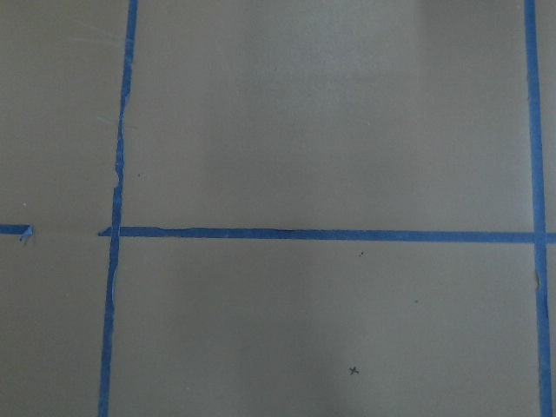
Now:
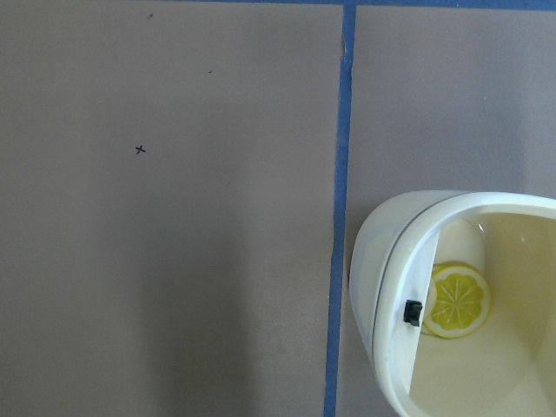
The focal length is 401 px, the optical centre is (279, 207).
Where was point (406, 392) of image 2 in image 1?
out of view
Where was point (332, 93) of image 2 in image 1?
[530, 320]
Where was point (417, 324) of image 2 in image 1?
out of view
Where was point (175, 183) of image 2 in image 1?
[387, 403]
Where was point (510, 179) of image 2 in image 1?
out of view
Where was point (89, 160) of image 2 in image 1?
[306, 380]
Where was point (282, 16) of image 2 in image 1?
[480, 253]
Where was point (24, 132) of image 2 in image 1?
[249, 353]
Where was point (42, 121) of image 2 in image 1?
[265, 343]
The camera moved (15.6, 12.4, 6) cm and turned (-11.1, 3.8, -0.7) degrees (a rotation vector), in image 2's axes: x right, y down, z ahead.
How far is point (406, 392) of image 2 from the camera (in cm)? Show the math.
Same point in image 1: out of view, so can't triangulate
Estimated depth: about 21.0 cm
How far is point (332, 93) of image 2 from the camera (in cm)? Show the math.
Same point in image 1: (530, 320)
Lens distortion: small
Without the rotation = (530, 320) rotated by (11.1, -3.8, 0.7) degrees = (486, 240)
Shift in x = 486 - 332 = 154 px
Pixels from centre = 486 - 279 = 207 px
Depth = (focal length * move right - pixels from centre * move ahead) / shift = (401 * 15.6 - 207 * 6) / 154 = (6255.6 - 1242) / 154 = 5013.6 / 154 = 32.6 cm
